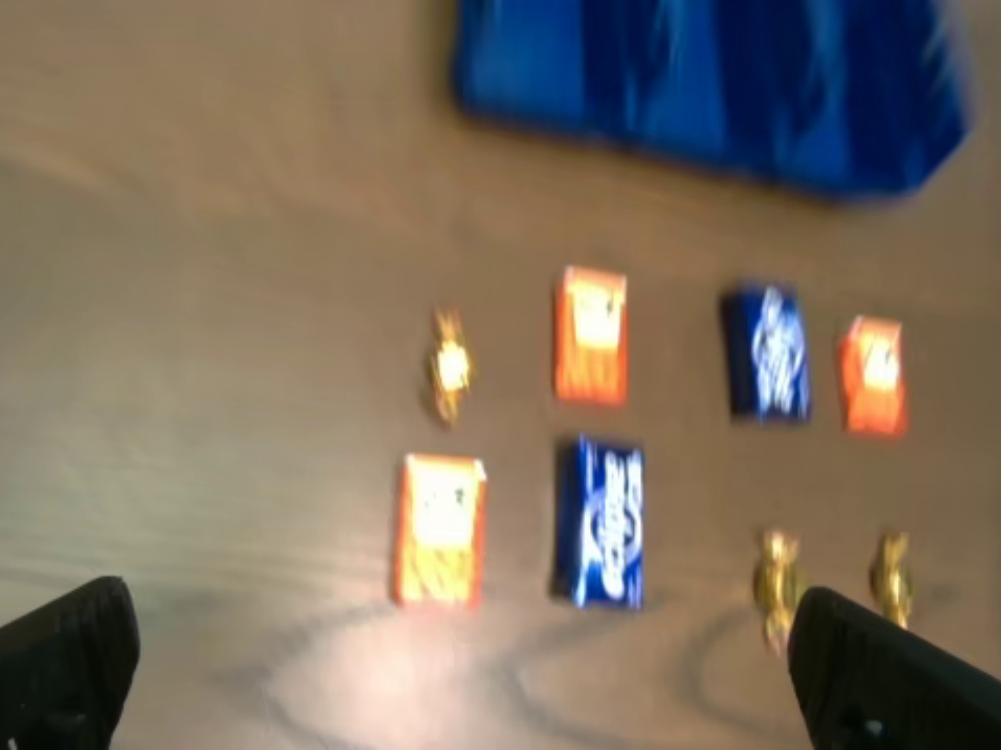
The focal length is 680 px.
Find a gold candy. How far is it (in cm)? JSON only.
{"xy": [777, 585], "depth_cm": 37.1}
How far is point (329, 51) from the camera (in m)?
0.373
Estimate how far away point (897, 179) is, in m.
0.418
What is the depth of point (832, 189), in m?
0.441
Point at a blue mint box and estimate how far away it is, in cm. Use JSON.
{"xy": [763, 317], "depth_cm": 39.5}
